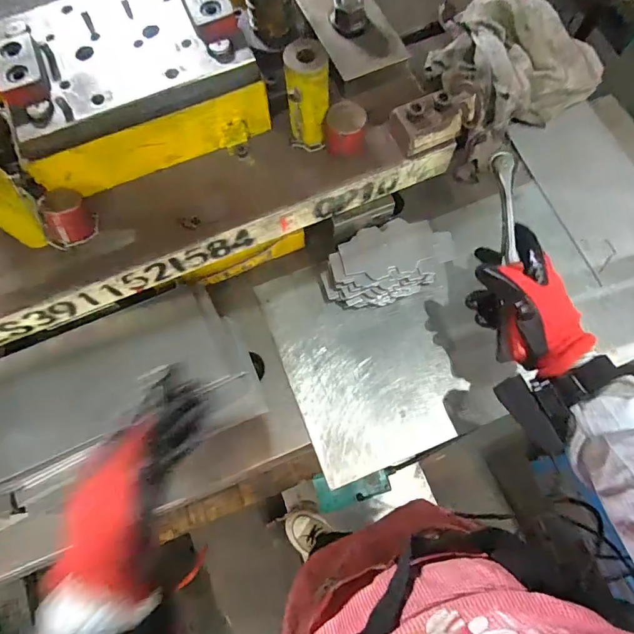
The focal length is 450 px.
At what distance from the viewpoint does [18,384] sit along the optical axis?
0.478 meters

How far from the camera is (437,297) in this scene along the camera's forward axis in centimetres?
55.8

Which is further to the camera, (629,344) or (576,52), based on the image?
(576,52)

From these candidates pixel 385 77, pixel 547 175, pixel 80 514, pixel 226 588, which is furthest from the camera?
pixel 226 588

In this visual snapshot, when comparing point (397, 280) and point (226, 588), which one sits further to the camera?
point (226, 588)

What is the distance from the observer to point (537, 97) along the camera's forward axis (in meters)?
0.631

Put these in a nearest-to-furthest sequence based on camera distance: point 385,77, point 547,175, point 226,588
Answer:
point 385,77 < point 547,175 < point 226,588

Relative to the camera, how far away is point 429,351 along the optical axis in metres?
0.541

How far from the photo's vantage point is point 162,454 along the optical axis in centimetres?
36.1

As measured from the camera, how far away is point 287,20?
46.5 cm

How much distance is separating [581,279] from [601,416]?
10.36 inches

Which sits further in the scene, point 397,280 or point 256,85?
point 397,280

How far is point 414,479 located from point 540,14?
42.02 inches

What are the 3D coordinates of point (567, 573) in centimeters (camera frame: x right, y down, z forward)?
(21.8, 22.4, 39.3)

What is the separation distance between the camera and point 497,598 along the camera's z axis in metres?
0.333

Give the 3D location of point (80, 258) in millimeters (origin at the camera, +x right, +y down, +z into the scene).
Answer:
(-231, -57, 440)

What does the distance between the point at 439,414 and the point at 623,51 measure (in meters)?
2.440

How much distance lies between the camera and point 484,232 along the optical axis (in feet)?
1.920

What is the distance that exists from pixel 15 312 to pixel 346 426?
14.22 inches

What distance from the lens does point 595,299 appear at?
55.7cm

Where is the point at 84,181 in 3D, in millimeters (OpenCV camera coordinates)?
(-231, -135, 447)

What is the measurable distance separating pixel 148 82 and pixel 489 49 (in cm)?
47.8

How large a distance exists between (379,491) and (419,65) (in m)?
0.994
